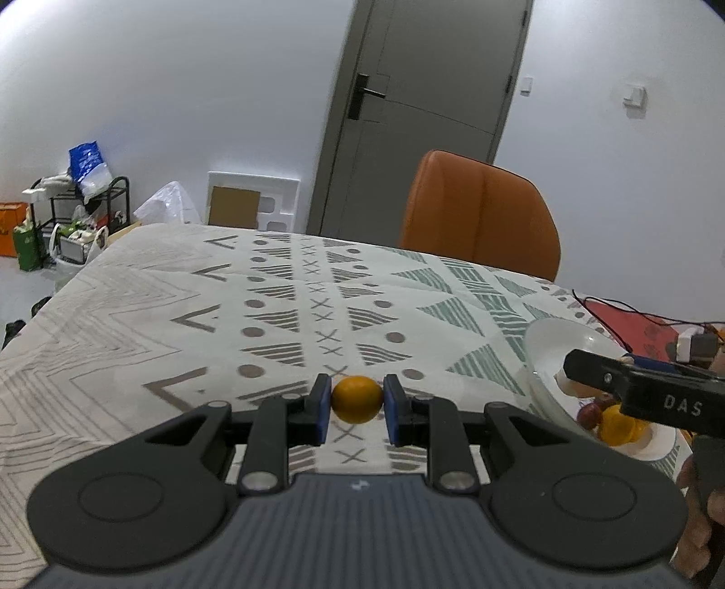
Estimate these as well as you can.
| the spot at (107, 438) distance from lens | 14.6 centimetres. |
| depth reading for the spot at (381, 181) | 159.4 centimetres. |
| the spot at (213, 126) observed depth | 132.3 centimetres. |
| larger camera distance the spot at (185, 44) or the spot at (92, 437) | The spot at (185, 44). |
| point-to-point distance the spot at (92, 437)–the spot at (213, 126) | 158.2 centimetres. |
| farther from lens, the spot at (301, 378) or the spot at (460, 367) | The spot at (460, 367). |
| d(the spot at (107, 438), the spot at (185, 44)) | 171.1 centimetres. |
